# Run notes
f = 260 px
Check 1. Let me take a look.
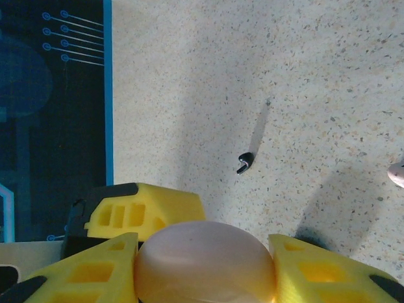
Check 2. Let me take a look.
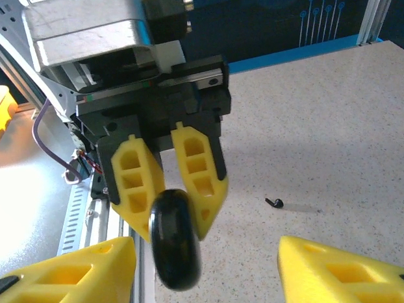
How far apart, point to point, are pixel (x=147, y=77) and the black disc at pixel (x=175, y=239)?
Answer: I get 95 millimetres.
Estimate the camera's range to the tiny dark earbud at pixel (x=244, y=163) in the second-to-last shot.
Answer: I'd estimate 290 millimetres.
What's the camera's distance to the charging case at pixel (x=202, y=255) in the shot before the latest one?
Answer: 71 millimetres, roughly.
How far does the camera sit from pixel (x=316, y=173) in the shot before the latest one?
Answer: Approximately 233 millimetres.
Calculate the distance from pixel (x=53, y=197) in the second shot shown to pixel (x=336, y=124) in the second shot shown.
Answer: roughly 616 millimetres
